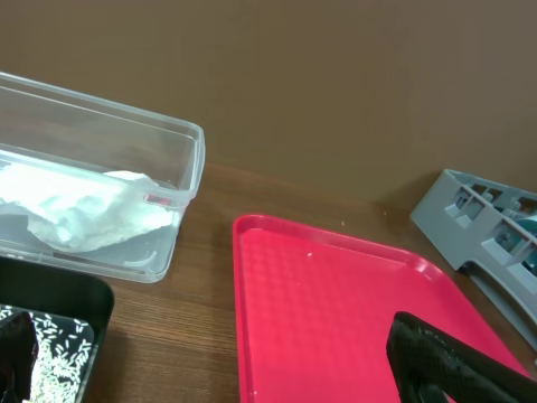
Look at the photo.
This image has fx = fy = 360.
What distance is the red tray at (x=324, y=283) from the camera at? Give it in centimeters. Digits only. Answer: 41
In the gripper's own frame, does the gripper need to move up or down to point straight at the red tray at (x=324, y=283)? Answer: down
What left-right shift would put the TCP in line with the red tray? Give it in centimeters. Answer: 12 to the right
